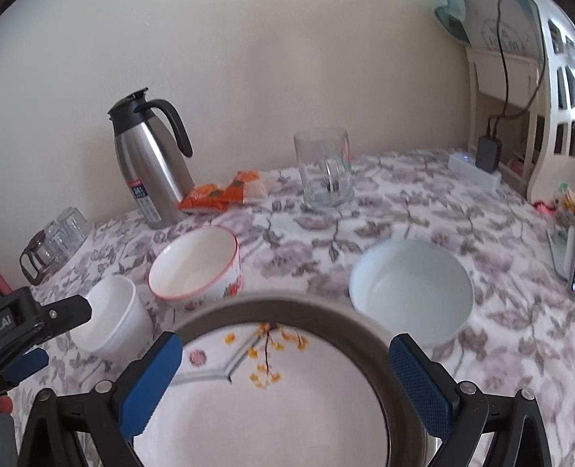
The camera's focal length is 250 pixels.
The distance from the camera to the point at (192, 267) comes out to 31.9 cm.
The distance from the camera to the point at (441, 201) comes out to 34.8 cm.
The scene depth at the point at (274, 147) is 54.6 cm.
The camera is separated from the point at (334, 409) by 13.9 cm.
